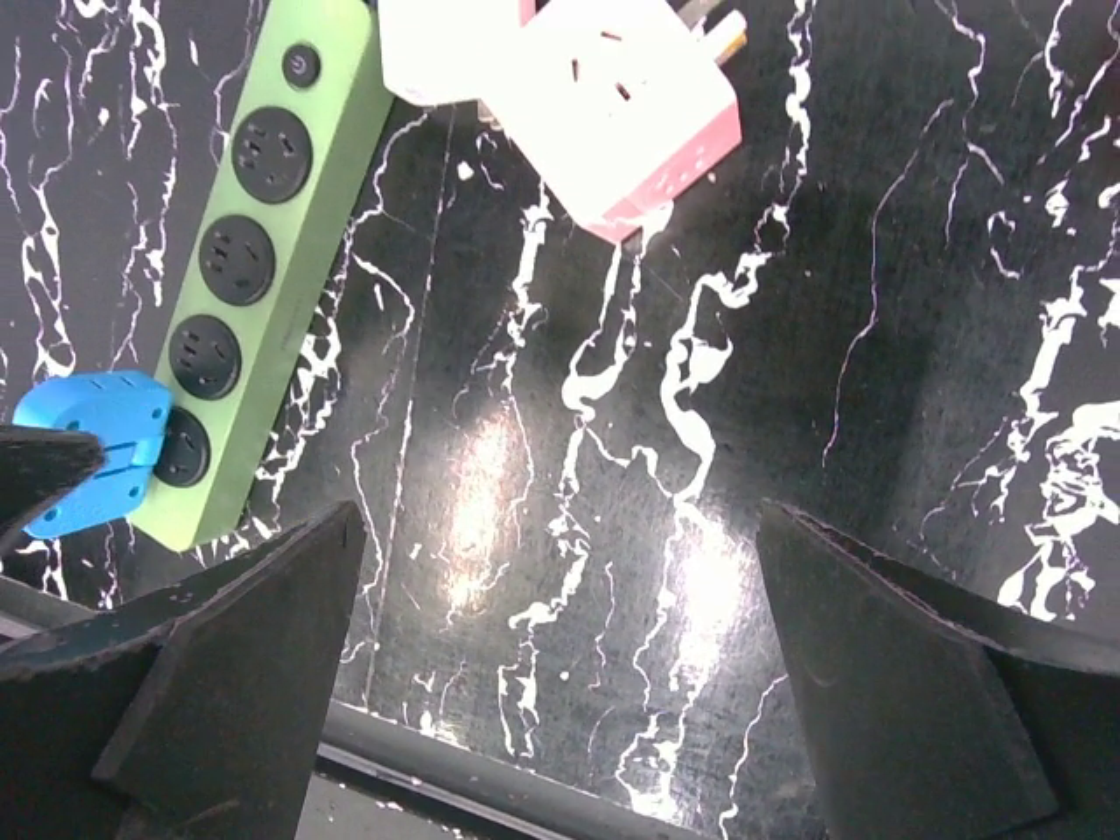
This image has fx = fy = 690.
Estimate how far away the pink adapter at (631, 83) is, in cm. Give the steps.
Real size: about 6.0 cm
Opposite edges: (530, 163), (697, 33)
Size in the image = sqrt((697 - 530)^2 + (163 - 33)^2) = 212 px
Depth = focal length * real size / size in the image = 690 * 6.0 / 212 = 19.5 cm
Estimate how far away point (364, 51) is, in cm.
25.3
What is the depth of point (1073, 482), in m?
0.236
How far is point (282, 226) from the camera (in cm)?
27.3
